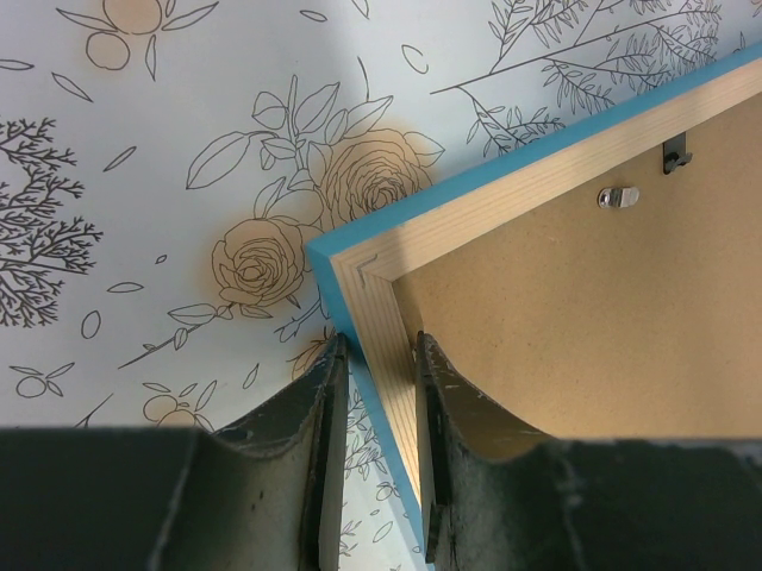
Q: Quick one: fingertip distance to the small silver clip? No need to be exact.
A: 11 cm
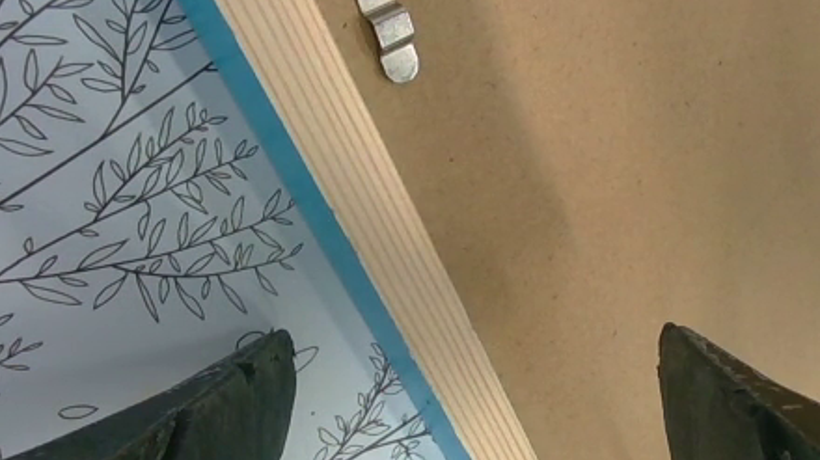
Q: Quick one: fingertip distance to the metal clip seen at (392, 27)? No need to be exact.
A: 6 cm
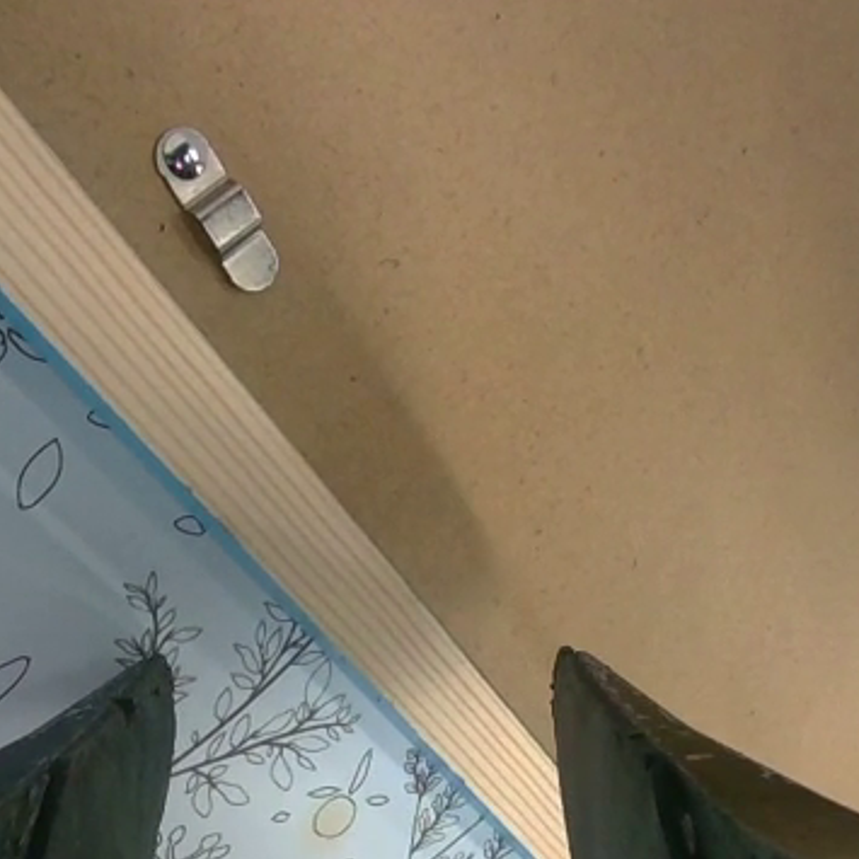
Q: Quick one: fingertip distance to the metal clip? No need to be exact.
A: 8 cm
